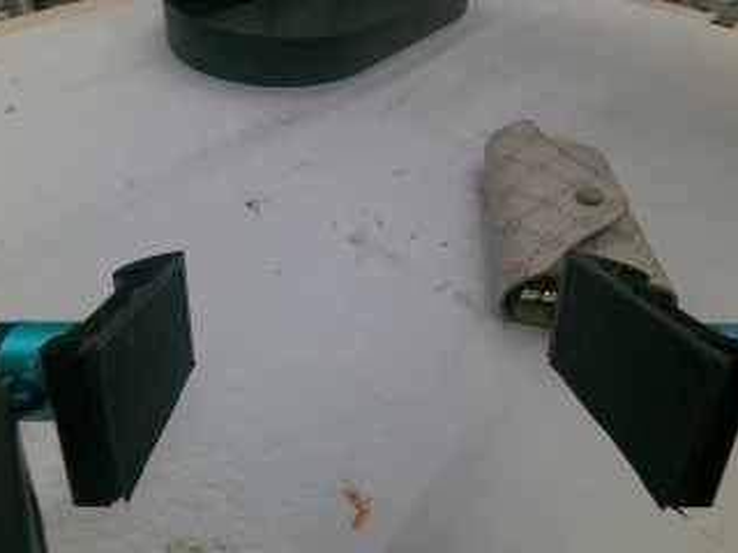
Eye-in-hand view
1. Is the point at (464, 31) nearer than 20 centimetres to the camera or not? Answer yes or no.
no
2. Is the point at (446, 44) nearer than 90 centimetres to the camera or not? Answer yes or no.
yes
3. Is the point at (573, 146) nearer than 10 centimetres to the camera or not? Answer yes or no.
no
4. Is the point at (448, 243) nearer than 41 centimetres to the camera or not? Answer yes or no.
yes
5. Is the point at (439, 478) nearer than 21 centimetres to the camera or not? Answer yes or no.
yes
